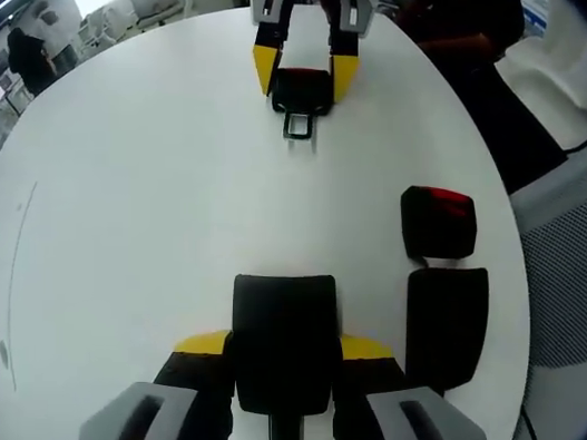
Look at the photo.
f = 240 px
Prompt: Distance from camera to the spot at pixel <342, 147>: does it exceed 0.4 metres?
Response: Nope.

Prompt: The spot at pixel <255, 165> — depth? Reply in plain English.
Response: I'd say 0.169 metres.

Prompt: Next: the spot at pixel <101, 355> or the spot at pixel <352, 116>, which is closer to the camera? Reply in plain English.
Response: That would be the spot at pixel <101, 355>.

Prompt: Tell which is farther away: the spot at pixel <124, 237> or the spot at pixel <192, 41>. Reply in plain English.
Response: My answer is the spot at pixel <192, 41>.

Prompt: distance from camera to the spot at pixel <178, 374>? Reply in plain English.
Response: It's 0.062 metres away.

